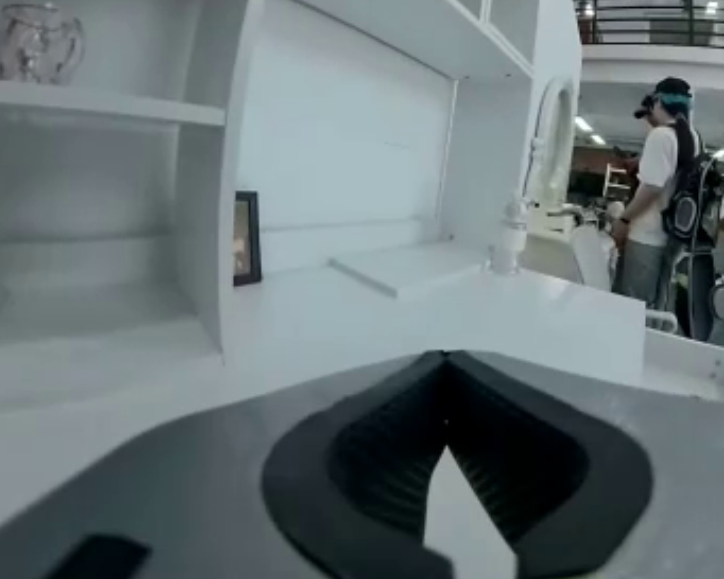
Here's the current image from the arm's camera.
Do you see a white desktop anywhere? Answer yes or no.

yes

